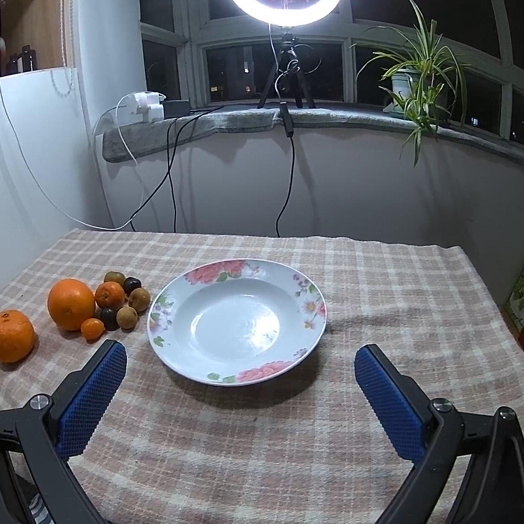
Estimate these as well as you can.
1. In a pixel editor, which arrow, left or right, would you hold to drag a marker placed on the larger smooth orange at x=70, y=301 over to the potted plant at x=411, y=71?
right
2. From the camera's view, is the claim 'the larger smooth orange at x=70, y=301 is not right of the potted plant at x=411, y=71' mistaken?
no
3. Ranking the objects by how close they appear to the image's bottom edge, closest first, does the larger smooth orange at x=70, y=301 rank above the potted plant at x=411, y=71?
yes
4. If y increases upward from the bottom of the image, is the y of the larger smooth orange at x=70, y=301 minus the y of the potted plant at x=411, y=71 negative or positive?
negative
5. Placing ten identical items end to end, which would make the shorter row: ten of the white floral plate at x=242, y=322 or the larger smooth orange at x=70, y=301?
the larger smooth orange
